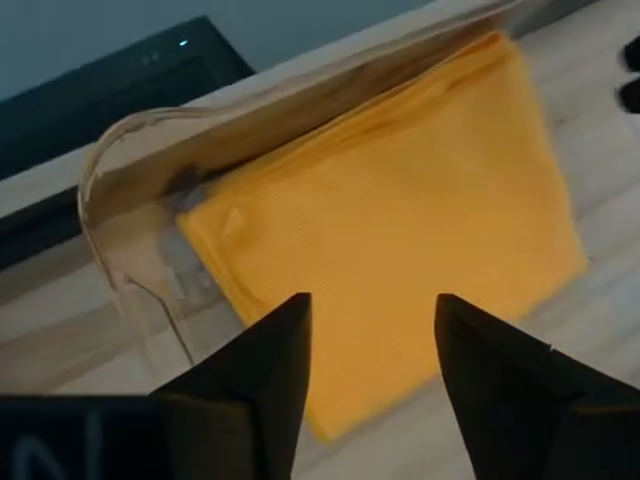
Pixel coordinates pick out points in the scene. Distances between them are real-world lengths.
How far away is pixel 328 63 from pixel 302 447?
0.218 m

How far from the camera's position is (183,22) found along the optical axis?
246 mm

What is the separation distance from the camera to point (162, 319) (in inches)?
9.44

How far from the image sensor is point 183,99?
0.242 meters

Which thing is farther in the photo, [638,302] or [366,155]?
[638,302]

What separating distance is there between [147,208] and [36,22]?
0.113 meters

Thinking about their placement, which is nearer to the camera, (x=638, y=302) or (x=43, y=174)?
(x=43, y=174)

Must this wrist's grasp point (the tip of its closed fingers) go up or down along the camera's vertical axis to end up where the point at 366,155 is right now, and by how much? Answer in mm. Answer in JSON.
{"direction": "up", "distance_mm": 68}

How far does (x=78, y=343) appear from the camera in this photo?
23.3 cm

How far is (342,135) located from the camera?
9.55 inches

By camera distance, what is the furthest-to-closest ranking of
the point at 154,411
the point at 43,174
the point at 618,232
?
1. the point at 618,232
2. the point at 43,174
3. the point at 154,411

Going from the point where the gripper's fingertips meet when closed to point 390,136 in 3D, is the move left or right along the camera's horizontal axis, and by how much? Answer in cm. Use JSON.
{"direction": "right", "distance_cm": 2.5}

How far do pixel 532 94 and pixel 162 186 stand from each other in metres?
0.222

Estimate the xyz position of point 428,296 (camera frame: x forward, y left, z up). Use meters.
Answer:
(0.240, -0.061, -0.032)

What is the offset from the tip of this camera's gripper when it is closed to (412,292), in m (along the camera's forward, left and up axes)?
(0.131, -0.036, -0.009)

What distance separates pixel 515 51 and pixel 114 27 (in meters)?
0.230

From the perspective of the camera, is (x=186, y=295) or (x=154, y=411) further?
(x=186, y=295)

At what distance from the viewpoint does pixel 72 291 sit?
0.766ft

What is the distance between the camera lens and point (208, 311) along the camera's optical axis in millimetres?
244

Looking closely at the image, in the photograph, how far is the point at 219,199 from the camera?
0.758 feet

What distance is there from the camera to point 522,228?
24.8cm

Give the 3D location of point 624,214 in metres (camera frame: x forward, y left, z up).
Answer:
(0.290, -0.214, 0.018)

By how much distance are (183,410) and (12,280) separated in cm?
24.1

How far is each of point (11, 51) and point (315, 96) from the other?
160 millimetres

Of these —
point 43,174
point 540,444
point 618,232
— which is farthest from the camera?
point 618,232

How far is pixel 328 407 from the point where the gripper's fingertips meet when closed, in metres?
0.138

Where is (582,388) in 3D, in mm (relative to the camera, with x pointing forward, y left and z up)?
(59, -37, -21)
